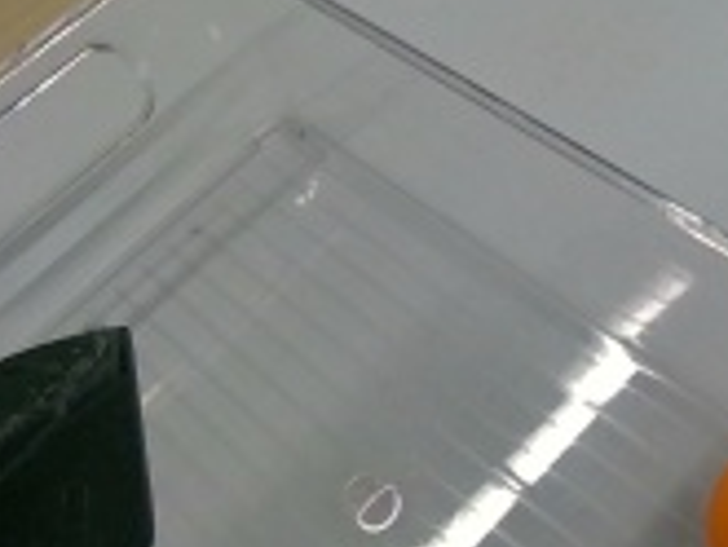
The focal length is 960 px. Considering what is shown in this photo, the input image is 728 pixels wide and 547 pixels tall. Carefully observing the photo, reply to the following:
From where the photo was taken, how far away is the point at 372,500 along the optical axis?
261mm

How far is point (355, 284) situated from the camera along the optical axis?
30.1cm

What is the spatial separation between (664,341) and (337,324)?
0.10m

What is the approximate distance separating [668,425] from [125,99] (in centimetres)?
24.0

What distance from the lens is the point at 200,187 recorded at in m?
0.34

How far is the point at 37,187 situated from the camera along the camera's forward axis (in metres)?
0.37

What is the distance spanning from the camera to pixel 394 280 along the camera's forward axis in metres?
0.30

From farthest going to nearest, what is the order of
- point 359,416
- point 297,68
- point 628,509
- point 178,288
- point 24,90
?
point 24,90, point 297,68, point 178,288, point 359,416, point 628,509

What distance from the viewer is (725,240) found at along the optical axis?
26.9 centimetres

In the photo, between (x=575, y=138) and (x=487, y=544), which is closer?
(x=487, y=544)

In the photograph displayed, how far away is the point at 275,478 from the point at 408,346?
2.07 inches

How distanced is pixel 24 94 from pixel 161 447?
17.5 centimetres

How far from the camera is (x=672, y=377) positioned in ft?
0.83

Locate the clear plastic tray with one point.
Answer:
[15,156]

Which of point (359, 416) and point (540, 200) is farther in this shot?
point (540, 200)

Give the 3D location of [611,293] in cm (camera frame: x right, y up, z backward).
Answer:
(7.2, -0.6, -27.2)

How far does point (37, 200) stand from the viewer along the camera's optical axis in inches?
14.39

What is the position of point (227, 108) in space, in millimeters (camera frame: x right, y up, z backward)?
(-48, 60, -363)
